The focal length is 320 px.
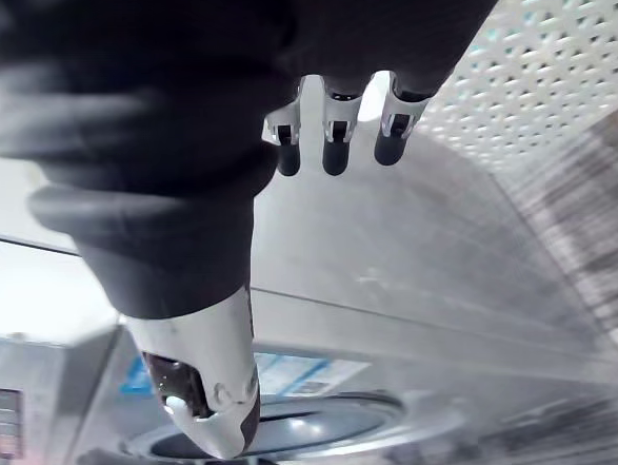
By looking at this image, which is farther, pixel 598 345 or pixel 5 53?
pixel 598 345

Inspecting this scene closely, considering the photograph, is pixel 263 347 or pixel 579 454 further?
pixel 579 454

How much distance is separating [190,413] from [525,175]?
736 millimetres

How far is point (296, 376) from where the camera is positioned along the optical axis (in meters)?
0.226

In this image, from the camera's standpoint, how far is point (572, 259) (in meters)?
0.536

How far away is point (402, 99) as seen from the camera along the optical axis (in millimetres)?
128

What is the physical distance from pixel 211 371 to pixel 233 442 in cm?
3.3

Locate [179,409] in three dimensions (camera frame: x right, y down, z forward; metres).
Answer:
(-0.030, 0.041, 0.072)

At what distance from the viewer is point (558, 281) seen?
0.534 meters

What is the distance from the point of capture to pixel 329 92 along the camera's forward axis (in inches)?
5.39

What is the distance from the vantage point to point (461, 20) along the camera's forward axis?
7.2cm

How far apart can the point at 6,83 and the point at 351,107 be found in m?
0.126

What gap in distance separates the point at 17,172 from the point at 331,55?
0.663 feet

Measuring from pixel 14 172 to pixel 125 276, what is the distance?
0.609ft

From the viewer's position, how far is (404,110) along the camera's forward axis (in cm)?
13.8

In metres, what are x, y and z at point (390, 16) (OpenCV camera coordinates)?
(0.016, -0.042, 0.063)

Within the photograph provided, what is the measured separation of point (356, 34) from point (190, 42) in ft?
0.119

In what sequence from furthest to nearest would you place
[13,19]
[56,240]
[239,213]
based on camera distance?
[56,240], [239,213], [13,19]

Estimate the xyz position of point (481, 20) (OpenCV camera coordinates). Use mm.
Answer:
(41, -50, 78)

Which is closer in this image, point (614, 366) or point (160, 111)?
point (160, 111)

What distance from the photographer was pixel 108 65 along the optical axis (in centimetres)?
4.0

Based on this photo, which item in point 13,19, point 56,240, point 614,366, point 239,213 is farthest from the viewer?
point 614,366

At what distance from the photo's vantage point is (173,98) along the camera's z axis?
0.146 feet
